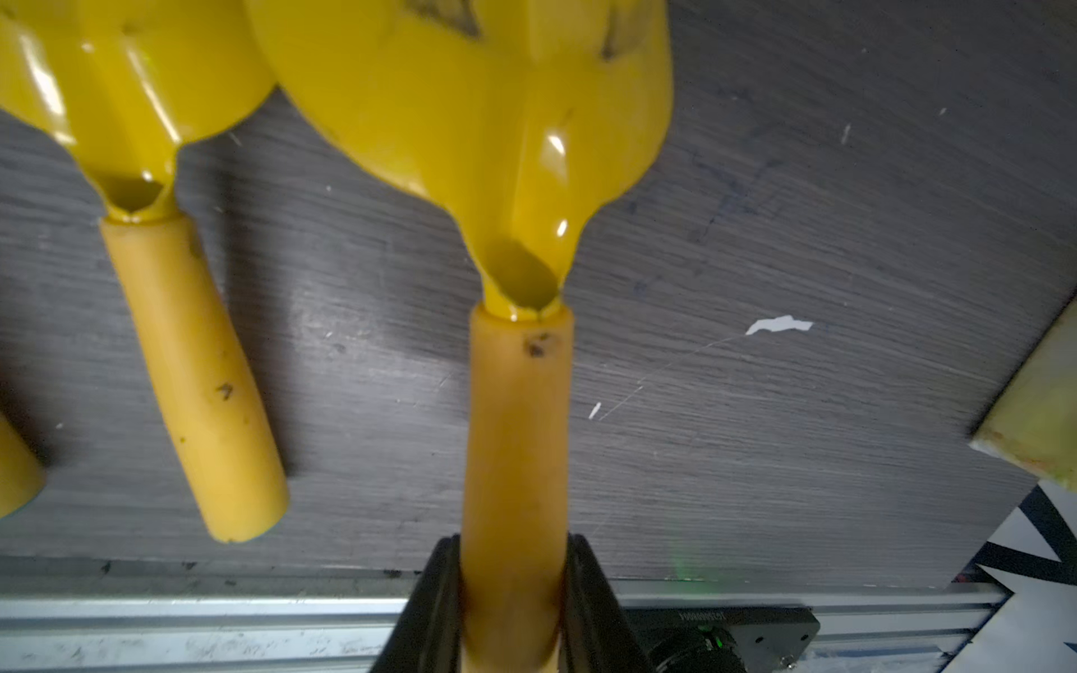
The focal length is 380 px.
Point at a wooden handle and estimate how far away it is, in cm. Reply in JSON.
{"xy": [196, 363], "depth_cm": 9.8}
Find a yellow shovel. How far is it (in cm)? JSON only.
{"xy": [132, 78], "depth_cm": 7.3}
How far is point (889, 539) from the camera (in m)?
0.25
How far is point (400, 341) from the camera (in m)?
0.14
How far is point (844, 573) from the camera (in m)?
0.25
